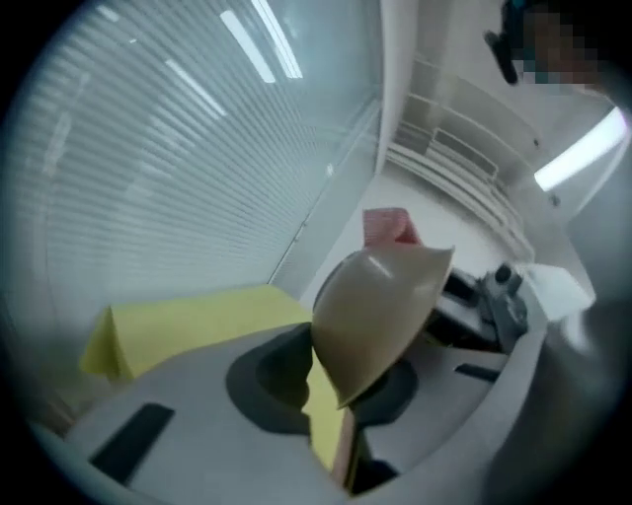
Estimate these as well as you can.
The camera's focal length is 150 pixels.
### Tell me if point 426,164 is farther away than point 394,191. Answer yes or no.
no

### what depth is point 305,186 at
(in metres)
About 0.683 m from the camera.

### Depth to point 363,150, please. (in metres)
The camera is 1.031 m from point 363,150.

